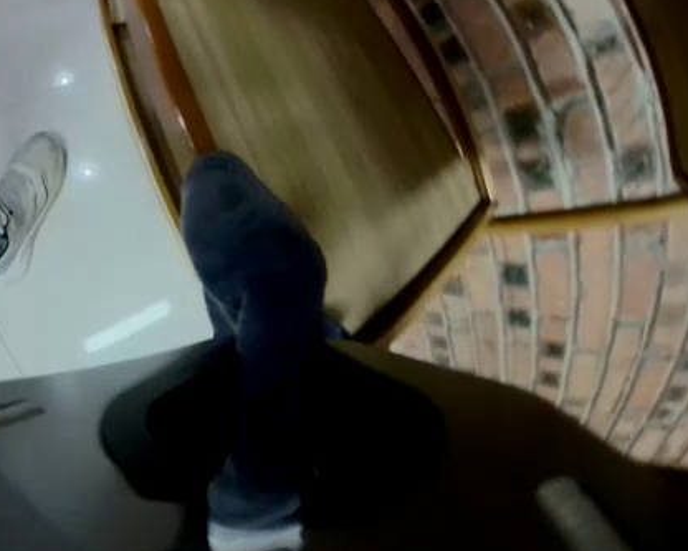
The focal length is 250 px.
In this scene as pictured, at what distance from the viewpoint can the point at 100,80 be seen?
24.1 centimetres

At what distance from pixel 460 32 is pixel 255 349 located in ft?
1.33

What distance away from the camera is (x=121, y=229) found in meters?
0.34

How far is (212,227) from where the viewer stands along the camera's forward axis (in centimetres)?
8.4

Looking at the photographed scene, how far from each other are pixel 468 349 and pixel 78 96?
985 millimetres

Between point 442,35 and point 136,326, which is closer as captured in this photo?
point 442,35

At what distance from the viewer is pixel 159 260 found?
1.286 feet

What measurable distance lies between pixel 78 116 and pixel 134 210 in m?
0.24

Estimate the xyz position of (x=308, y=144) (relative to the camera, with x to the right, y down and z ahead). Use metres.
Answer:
(-0.018, -0.076, 0.133)

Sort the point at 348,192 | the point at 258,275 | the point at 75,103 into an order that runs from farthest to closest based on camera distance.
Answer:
1. the point at 75,103
2. the point at 348,192
3. the point at 258,275

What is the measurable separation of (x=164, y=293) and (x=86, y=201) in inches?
9.36

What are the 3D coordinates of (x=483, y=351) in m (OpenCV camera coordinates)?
(0.294, 0.164, 0.528)

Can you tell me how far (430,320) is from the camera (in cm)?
61.4

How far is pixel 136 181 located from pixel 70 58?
348 millimetres

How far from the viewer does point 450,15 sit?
0.722 feet

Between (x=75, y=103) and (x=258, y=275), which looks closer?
(x=258, y=275)

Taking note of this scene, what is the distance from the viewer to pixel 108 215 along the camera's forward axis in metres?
0.32

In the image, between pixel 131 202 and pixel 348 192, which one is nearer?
pixel 348 192

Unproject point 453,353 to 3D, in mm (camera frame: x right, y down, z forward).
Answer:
(261, 185, 605)

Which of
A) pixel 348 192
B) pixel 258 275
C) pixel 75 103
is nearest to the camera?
pixel 258 275

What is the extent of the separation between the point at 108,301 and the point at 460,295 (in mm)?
679

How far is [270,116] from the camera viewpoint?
114 mm

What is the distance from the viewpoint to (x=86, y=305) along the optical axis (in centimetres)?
31.4
